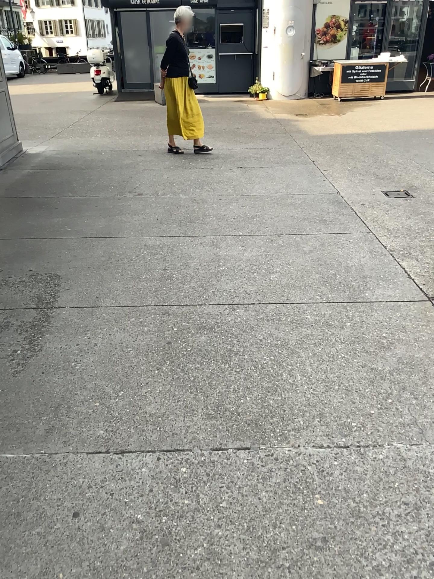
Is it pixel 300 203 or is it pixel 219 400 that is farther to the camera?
pixel 300 203

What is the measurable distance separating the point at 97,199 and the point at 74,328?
7.84 ft

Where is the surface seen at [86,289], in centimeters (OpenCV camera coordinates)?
(-82, 4, 304)

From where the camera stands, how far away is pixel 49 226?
410 cm

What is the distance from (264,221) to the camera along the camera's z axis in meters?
4.11

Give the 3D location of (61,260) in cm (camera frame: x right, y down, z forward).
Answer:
(-112, -17, 346)

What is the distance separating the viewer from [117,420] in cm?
198

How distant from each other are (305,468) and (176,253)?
2.08 meters

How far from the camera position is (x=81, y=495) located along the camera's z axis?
1655mm

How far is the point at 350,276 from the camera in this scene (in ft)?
10.3

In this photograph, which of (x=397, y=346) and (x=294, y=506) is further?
(x=397, y=346)

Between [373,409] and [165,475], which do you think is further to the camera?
[373,409]

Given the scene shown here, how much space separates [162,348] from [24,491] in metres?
0.95

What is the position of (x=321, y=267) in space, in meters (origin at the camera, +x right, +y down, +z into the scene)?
(0.71, -0.11, 3.27)

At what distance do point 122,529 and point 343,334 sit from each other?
1.47 metres

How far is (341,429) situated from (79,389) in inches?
45.1

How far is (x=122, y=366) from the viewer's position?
2.31 m

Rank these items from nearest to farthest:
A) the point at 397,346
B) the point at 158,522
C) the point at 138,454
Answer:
the point at 158,522 < the point at 138,454 < the point at 397,346

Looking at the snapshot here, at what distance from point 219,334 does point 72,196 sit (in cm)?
292

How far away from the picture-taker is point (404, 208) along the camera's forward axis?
4.33 metres

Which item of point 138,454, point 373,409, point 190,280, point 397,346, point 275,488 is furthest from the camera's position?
point 190,280

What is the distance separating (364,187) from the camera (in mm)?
4969

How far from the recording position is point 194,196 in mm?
4750
